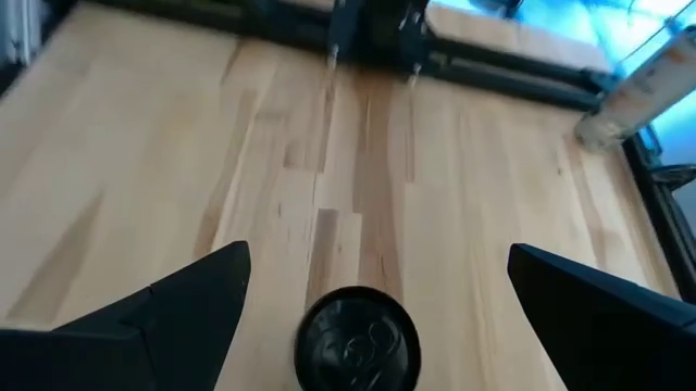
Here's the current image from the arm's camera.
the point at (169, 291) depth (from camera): 71 millimeters.
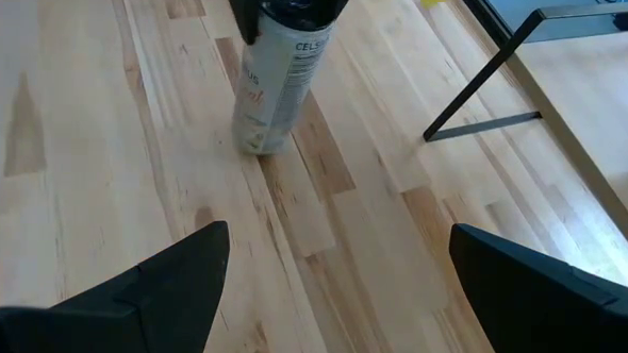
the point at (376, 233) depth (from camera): 343 millimeters.
